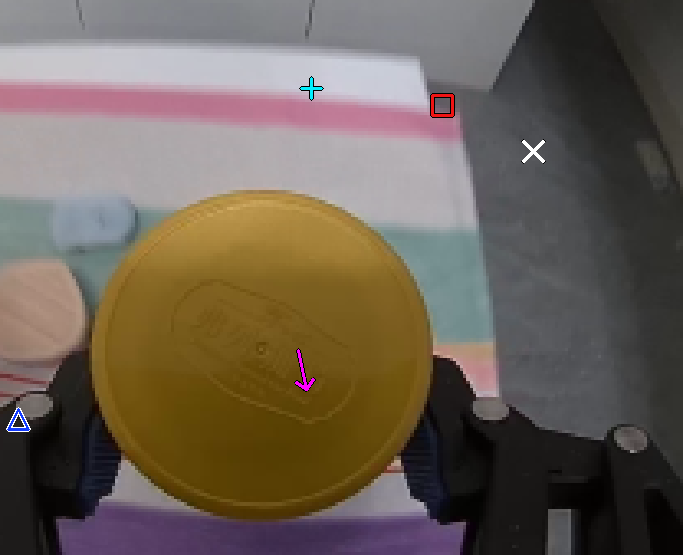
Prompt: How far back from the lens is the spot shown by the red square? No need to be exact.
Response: Approx. 41 inches.

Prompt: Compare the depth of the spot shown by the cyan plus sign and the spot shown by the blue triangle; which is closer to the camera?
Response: The spot shown by the blue triangle.

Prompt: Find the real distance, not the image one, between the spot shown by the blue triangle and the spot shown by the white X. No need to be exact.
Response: Approx. 44 inches.

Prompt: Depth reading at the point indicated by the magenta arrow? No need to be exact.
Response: Approx. 3 inches.

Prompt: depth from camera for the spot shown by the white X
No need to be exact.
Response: Approx. 41 inches.

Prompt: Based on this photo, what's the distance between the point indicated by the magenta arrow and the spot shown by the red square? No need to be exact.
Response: Approx. 42 inches.

